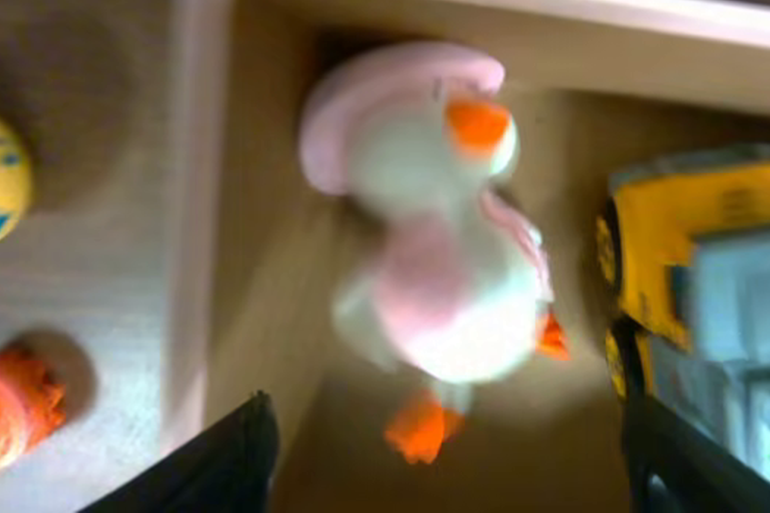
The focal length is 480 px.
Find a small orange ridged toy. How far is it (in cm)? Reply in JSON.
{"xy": [16, 393], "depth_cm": 21.9}
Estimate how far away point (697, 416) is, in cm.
12.5
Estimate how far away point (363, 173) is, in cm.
14.1
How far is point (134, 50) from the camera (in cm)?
19.7
